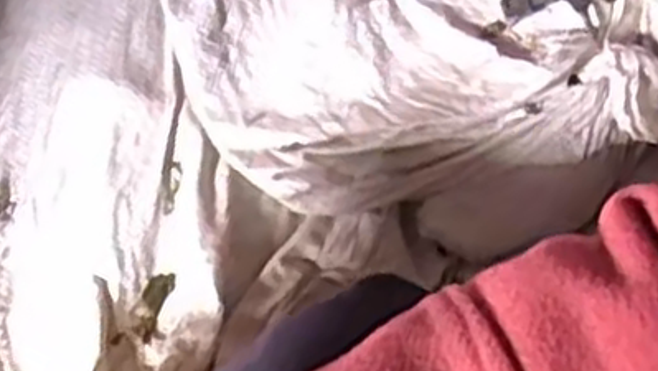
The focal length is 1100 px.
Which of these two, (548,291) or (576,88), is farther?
(576,88)

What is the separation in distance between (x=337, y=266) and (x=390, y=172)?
0.335 feet

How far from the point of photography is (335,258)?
0.871 meters

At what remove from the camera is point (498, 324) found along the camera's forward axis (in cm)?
32.4

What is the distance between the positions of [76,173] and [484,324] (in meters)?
0.585

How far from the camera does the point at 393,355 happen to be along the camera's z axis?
0.325 meters

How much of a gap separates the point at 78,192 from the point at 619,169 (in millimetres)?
415

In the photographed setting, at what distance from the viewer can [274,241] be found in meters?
0.885

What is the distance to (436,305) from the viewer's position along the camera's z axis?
1.127 ft

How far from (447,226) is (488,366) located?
515 millimetres

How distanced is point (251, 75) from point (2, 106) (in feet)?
0.723

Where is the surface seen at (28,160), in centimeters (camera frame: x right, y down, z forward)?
(-23.4, -2.0, 87.1)

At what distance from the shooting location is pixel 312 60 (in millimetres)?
836

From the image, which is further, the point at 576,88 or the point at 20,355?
the point at 20,355

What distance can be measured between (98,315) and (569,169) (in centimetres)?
36.8

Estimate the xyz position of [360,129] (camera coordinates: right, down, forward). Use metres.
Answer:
(0.023, -0.042, 0.814)

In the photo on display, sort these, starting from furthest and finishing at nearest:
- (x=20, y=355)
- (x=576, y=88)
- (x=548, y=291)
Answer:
(x=20, y=355) → (x=576, y=88) → (x=548, y=291)

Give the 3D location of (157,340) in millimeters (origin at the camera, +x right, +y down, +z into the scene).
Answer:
(-129, 116, 846)

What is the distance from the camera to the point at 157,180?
844 millimetres

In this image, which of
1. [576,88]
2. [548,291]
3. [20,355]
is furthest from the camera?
[20,355]

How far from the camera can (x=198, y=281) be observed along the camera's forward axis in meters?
0.834

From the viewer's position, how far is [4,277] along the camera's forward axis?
0.876 metres
